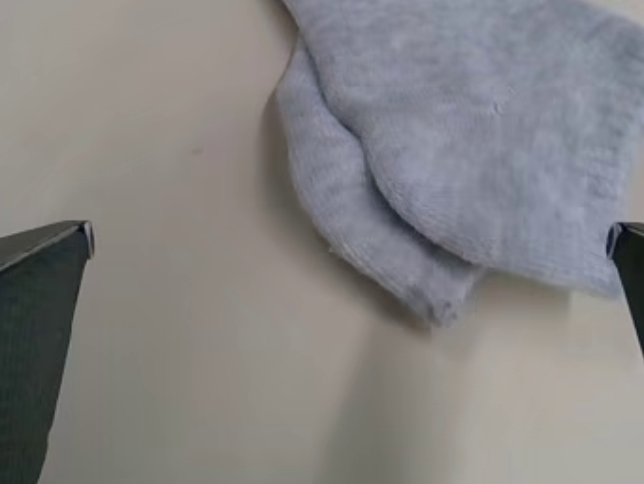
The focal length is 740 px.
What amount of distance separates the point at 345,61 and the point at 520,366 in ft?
0.25

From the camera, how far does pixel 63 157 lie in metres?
0.16

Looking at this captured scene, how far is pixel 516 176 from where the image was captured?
156 millimetres

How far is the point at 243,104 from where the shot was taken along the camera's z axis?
0.576ft

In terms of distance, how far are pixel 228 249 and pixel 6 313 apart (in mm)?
82

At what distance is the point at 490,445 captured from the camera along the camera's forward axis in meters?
0.15

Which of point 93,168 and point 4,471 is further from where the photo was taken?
point 93,168

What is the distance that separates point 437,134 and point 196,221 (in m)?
0.06

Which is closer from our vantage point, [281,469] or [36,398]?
[36,398]

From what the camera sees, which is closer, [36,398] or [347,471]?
[36,398]

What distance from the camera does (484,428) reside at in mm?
148

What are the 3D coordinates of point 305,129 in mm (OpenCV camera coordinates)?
(-4, -25, 163)

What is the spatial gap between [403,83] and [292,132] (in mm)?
28

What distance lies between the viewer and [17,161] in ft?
0.53

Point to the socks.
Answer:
(435, 93)

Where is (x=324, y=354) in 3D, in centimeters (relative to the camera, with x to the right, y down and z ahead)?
(0.1, 2.2, 15.0)

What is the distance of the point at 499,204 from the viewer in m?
0.15

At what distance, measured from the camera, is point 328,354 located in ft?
0.49
